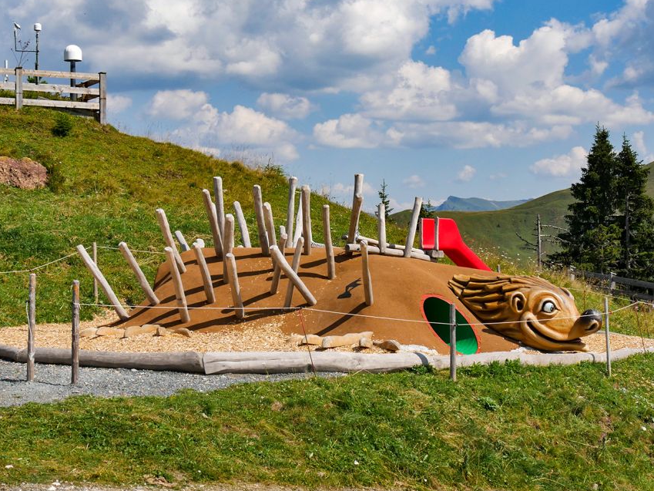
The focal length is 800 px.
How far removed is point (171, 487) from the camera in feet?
24.8

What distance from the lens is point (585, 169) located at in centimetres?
3972

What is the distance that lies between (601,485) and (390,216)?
97.3 ft

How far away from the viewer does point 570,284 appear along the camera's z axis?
23144 millimetres

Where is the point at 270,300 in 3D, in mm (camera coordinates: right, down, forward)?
(-929, 903, 13288)

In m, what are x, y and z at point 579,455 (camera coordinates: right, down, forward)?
(2.99, 2.48, 9.48)

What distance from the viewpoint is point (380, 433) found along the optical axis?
9006 mm

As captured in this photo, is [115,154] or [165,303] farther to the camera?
[115,154]

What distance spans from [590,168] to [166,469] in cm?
3524

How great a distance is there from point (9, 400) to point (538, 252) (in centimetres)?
3291

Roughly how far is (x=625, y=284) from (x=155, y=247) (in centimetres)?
1592

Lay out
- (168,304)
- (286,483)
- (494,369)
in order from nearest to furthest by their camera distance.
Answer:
(286,483)
(494,369)
(168,304)

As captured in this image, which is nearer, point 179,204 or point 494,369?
point 494,369

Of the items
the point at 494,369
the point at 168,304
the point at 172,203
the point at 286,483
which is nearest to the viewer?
the point at 286,483

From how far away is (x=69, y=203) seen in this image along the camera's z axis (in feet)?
75.1

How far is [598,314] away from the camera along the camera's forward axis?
1213 cm

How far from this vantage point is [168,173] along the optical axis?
27.9 meters

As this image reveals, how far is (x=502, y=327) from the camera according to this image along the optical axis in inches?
496

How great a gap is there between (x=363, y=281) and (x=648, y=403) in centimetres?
448

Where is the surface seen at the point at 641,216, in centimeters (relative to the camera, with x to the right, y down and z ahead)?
(1496, -139, 3783)

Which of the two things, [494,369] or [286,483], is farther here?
[494,369]

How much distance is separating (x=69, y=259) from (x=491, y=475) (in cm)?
1342

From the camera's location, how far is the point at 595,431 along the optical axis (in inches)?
393
